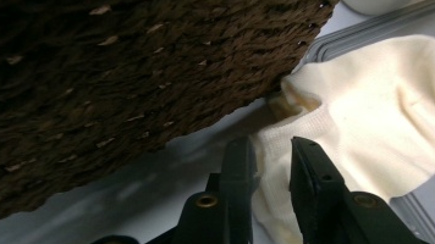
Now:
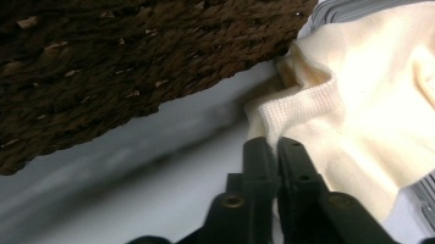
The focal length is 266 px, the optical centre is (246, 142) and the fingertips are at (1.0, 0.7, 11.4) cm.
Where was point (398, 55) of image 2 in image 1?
[383, 83]
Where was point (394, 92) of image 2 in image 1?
[379, 116]
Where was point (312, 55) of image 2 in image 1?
[303, 87]
